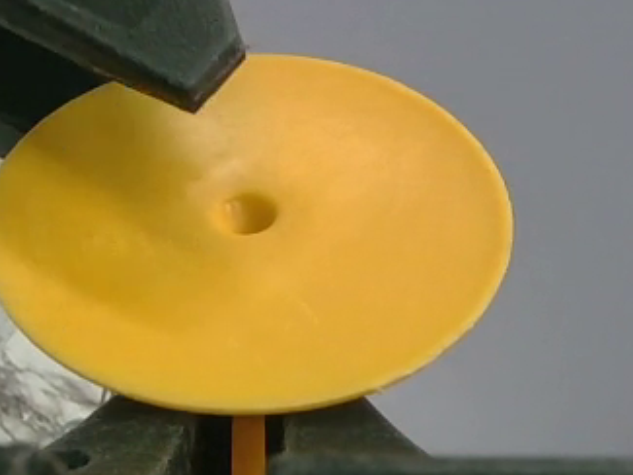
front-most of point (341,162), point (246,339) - Point (246,339).
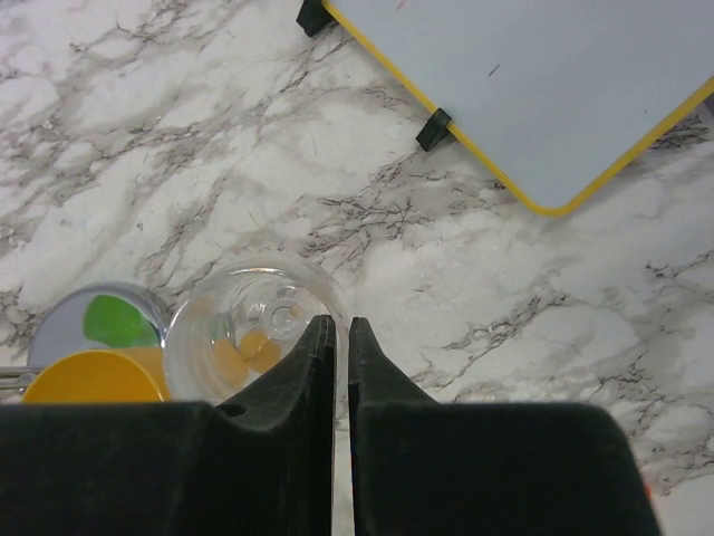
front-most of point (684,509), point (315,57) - Point (684,509).
